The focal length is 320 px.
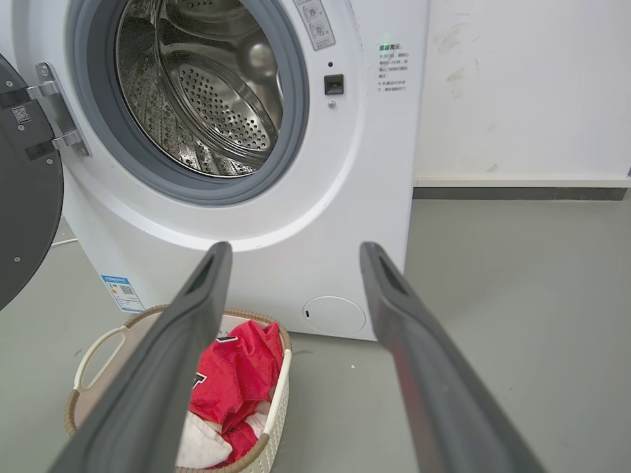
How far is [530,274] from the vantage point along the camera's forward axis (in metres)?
0.776

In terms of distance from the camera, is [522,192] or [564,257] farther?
[522,192]

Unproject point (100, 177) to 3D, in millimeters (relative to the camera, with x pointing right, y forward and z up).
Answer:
(-365, 519, 100)

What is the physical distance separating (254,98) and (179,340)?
0.787m

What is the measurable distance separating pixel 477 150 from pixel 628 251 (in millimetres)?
435

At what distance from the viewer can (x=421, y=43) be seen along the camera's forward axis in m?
0.327

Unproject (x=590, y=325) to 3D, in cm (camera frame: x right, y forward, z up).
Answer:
(53.0, 65.2, -17.2)

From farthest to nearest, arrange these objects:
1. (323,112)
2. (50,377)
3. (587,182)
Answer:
(587,182) > (50,377) > (323,112)

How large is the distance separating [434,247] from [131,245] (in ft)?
2.361

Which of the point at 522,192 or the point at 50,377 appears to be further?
the point at 522,192

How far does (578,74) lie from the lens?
0.822 metres

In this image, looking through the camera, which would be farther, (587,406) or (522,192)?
(522,192)

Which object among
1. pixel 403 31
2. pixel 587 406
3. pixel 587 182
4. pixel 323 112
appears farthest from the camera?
pixel 587 182

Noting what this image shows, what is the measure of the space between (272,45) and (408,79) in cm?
15.7

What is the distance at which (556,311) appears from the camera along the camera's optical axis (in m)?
0.686

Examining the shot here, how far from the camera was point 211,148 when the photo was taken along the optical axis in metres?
0.762

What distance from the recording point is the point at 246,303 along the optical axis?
616mm

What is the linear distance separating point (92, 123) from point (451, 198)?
0.979 m

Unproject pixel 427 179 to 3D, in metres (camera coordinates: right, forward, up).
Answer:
(0.345, 1.040, 0.180)

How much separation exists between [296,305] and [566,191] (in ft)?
2.977

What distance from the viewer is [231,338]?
19.69 inches

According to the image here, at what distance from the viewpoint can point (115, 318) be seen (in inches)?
29.38

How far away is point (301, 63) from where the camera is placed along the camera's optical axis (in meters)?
0.376
